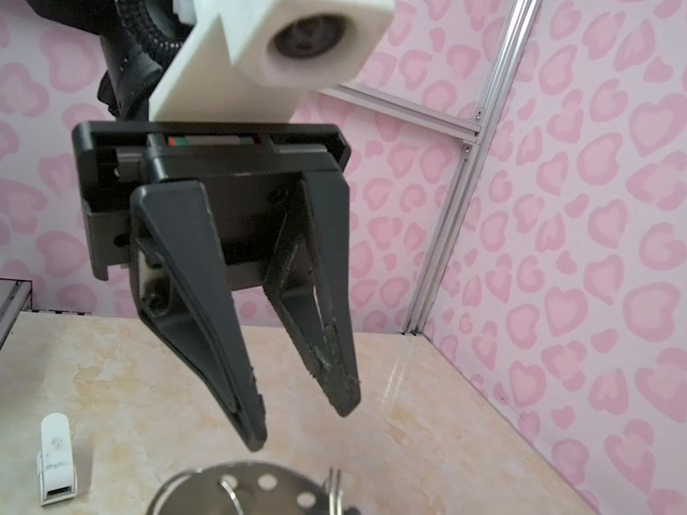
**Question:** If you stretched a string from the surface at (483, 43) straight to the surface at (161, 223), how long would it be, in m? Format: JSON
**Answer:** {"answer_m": 0.828}

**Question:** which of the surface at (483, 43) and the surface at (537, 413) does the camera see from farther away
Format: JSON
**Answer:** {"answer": "surface at (483, 43)"}

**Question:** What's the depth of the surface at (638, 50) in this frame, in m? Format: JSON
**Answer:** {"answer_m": 0.634}

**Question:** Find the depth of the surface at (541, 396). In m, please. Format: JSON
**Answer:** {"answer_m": 0.676}

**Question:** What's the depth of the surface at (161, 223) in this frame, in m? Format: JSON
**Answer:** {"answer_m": 0.128}

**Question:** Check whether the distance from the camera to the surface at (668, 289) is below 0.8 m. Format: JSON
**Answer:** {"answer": true}

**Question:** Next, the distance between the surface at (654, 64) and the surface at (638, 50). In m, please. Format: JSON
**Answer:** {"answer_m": 0.037}

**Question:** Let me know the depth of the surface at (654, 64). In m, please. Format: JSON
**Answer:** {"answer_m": 0.612}

